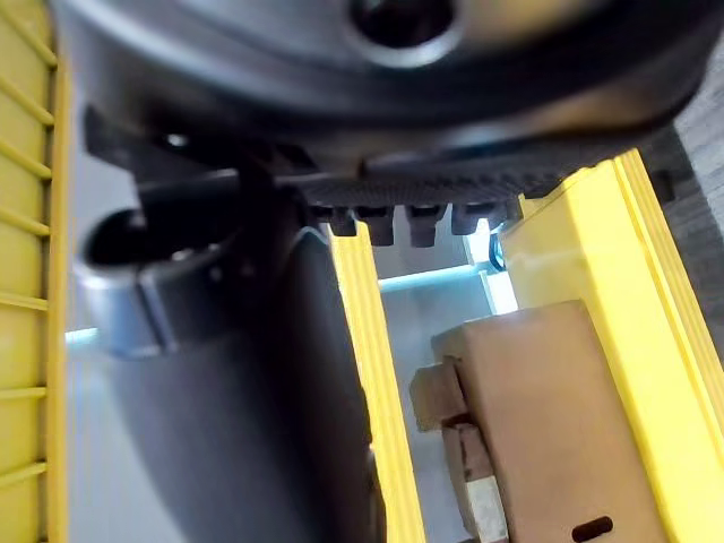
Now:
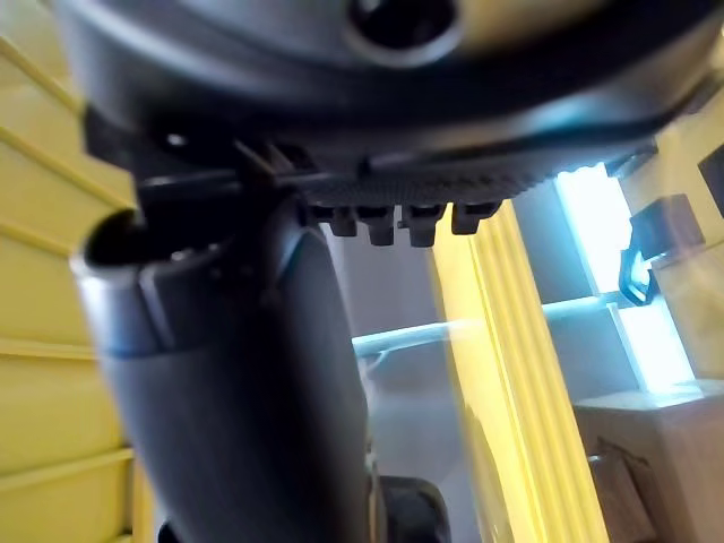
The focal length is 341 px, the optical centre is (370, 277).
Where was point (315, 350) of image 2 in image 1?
on the gripper
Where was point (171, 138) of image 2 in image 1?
on the gripper
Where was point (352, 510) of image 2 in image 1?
on the gripper
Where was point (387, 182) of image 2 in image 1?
on the gripper
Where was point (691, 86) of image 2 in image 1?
on the gripper
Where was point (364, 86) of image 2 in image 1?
on the gripper
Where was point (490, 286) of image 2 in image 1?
hidden
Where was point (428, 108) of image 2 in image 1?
on the gripper
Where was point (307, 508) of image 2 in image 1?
on the gripper
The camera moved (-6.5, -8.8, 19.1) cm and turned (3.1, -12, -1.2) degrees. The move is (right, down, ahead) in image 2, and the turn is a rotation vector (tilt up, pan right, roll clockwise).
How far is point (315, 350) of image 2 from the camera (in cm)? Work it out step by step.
Same point in image 1: it moves with the camera, so can't triangulate
Estimated depth ~ 6.2 cm
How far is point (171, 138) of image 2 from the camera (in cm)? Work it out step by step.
Same point in image 1: it moves with the camera, so can't triangulate
Estimated depth ~ 5.3 cm
